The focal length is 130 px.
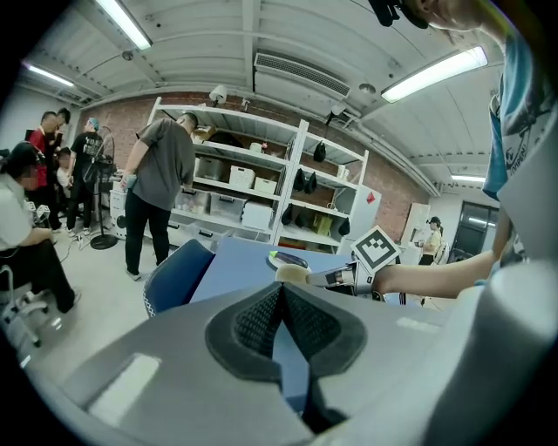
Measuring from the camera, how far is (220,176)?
1474 mm

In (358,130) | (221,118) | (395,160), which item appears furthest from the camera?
(395,160)

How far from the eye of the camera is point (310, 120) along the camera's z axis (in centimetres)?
189.9

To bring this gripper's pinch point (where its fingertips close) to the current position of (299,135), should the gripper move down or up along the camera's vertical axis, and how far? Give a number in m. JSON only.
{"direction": "up", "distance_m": 1.032}

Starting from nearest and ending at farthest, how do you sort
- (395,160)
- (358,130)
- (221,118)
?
(221,118), (358,130), (395,160)

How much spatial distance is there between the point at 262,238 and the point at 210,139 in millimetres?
1310

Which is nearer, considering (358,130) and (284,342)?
(284,342)

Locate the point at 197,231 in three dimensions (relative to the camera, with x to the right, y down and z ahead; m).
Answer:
(-0.970, 0.119, 1.366)

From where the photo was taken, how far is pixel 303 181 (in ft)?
4.673

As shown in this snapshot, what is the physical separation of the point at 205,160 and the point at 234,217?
72.6 centimetres

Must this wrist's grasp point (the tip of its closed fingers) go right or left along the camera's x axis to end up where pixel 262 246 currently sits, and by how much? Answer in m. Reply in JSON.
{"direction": "left", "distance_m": 0.099}

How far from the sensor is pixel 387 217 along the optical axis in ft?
8.749

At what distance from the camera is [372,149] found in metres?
2.199

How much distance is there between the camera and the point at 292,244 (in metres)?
2.208

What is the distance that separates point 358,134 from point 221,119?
85.30 inches

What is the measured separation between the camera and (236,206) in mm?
1459

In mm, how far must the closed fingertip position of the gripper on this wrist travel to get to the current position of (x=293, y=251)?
568

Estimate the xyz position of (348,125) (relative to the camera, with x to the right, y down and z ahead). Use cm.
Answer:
(114.1, -165.4, 182.7)

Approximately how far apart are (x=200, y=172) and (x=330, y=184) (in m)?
1.828

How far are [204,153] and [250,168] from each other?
0.756 meters

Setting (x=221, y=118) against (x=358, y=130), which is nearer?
(x=221, y=118)

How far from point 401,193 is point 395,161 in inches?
35.75

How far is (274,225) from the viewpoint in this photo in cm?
153.5

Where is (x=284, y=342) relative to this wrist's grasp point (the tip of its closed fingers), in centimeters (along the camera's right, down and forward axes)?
(-0.2, 18.4, 9.2)

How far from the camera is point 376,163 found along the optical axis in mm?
2292

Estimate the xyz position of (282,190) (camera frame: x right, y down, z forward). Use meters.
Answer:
(0.003, -0.351, 1.477)

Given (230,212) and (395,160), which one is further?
(395,160)
